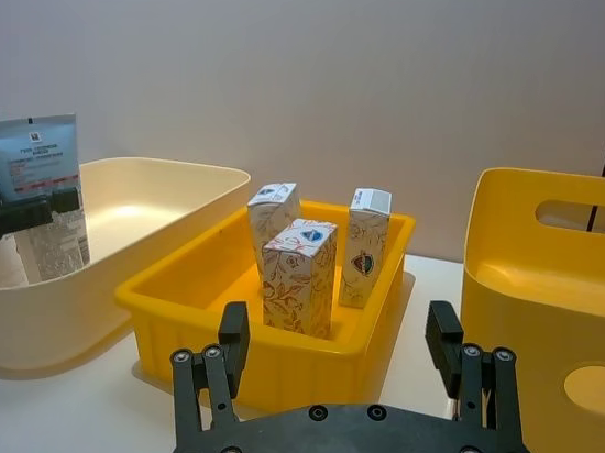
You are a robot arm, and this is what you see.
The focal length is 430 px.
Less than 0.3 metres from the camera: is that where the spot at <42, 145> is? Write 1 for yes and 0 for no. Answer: 0
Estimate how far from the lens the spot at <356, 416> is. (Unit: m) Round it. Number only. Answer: 0.12
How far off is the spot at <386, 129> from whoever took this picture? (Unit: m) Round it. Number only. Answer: 0.49
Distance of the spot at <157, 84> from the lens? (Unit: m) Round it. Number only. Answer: 0.58
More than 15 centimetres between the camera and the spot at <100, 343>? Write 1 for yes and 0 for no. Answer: 1
